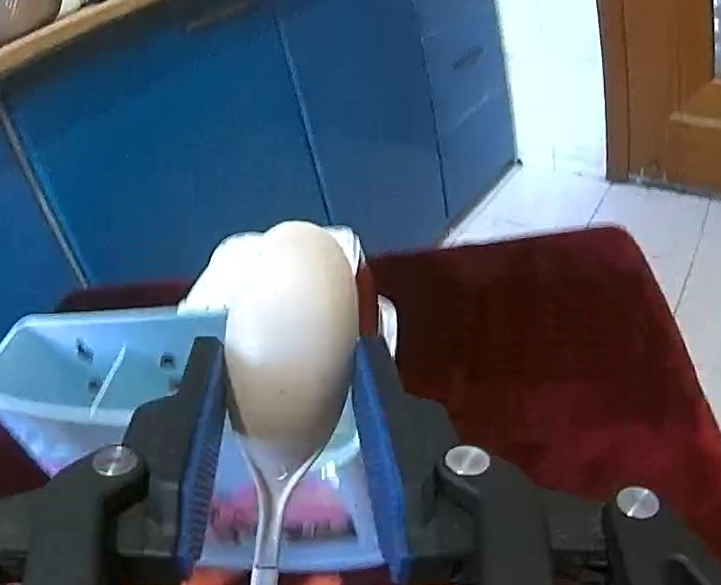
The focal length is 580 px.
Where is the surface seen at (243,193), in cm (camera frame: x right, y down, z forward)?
(-19.2, -16.1, 92.3)

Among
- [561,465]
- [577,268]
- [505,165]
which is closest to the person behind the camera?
[561,465]

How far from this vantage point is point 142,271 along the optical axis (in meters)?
0.818

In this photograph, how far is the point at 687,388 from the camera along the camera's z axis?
32.6cm

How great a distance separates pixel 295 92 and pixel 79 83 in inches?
15.63

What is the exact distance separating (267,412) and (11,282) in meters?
0.699

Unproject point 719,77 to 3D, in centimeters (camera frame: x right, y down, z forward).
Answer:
(90.0, -47.7, 114.0)

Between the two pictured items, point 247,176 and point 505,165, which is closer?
point 247,176

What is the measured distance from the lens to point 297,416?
11.5 cm

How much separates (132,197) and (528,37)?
115.9cm

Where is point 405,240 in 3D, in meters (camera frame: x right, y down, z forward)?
(0.104, -0.118, 1.328)

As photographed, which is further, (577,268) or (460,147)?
(460,147)

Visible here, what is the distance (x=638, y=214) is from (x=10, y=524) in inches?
60.53

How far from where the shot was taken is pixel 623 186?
1.481 metres

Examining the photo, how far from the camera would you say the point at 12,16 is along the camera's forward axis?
0.647 meters

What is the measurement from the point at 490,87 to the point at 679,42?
0.533m

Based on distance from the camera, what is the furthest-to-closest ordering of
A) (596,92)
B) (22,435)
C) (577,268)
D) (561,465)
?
(596,92) > (577,268) > (561,465) > (22,435)

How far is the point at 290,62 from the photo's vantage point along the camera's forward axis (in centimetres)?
91.4

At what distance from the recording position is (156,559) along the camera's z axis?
6.6 centimetres

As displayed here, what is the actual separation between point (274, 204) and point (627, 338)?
0.724 m

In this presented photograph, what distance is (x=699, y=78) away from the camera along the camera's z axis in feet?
3.836

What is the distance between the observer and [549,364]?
14.70 inches

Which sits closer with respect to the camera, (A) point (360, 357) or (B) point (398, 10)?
(A) point (360, 357)
